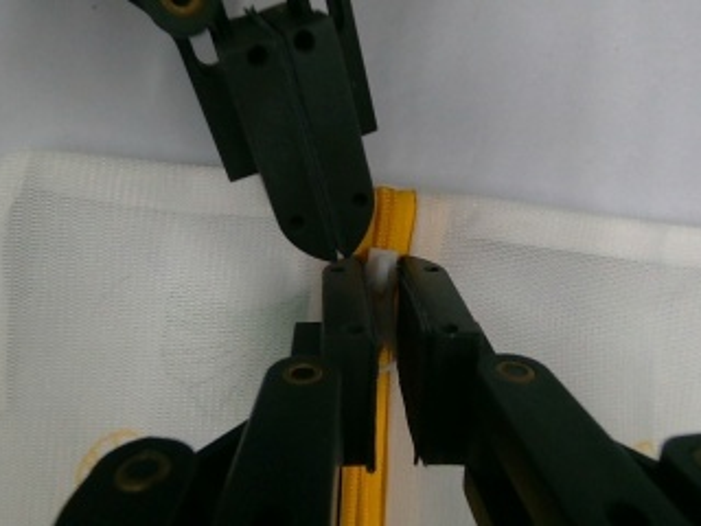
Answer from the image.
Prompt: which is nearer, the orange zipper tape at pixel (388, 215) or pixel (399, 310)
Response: pixel (399, 310)

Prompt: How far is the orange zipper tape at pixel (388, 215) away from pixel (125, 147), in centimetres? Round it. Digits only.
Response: 6

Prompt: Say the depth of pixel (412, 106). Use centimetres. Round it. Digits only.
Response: 12

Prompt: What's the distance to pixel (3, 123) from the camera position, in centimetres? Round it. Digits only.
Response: 10

